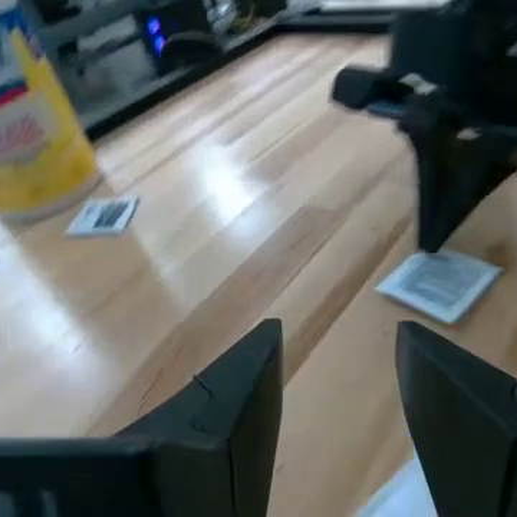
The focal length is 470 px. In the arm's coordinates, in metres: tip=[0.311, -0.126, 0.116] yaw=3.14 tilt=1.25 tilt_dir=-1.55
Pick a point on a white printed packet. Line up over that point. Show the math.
White printed packet: pixel (437, 282)
Where the gripper would land: below the picture
Offset right in the picture ≈ 0.063 m
Offset up in the picture ≈ 0.139 m
Picture right, in the arm's axes = (cos(yaw), sin(yaw)) = (cos(3.14), sin(3.14)) = (-1.000, 0.002)
Picture up, in the arm's axes = (-sin(yaw), cos(yaw)) = (-0.002, -1.000)
Move = offset right * picture right + offset up * picture up = 0.063 * (-1.000, 0.002) + 0.139 * (-0.002, -1.000) = (-0.063, -0.139) m
Target = tip + move = (0.311, -0.126) + (-0.063, -0.139) = (0.248, -0.265) m
Length of the move = sqrt((-0.063)^2 + (-0.139)^2) = 0.153 m
Lined up before moving (within 0.02 m)? 0.153 >= 0.02, so no
